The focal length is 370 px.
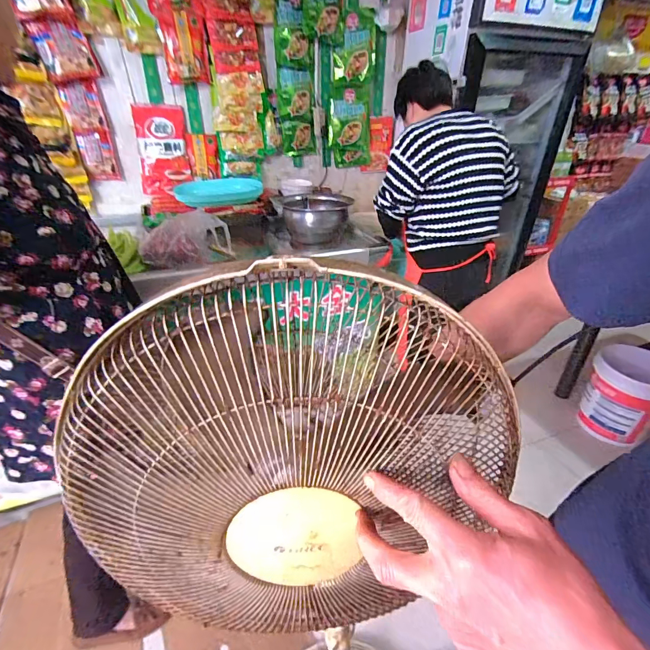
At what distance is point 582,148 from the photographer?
2.060 meters

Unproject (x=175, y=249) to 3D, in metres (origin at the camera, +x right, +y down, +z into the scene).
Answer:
(-0.452, -0.227, 1.116)

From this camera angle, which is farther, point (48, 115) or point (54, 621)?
point (48, 115)

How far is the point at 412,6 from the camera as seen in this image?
4.803 ft

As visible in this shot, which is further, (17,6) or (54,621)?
(17,6)

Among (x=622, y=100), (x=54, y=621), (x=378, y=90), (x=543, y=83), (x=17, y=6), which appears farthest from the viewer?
(x=622, y=100)

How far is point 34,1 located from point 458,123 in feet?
4.522

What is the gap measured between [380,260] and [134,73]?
114.4 centimetres

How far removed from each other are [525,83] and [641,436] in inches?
58.50

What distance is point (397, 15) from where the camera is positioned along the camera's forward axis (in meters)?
1.490

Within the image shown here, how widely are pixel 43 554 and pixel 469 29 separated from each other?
2169mm

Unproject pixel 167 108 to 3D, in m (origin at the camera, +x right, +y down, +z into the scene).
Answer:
(-0.616, -0.846, 1.443)

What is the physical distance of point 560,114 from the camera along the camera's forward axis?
1.559 metres

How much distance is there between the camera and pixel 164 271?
3.590 feet

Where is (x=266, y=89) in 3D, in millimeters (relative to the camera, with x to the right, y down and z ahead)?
(-238, -962, 1514)

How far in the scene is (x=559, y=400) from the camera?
1708 mm

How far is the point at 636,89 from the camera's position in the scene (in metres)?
2.019

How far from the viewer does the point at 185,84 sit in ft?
4.645

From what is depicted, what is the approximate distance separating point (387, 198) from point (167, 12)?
1.022 meters

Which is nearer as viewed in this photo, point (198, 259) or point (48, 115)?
point (198, 259)

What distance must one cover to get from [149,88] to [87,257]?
3.604ft

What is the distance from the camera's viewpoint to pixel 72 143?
1370 mm

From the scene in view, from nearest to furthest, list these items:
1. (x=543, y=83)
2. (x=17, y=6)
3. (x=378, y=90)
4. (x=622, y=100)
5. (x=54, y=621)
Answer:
(x=54, y=621), (x=17, y=6), (x=543, y=83), (x=378, y=90), (x=622, y=100)
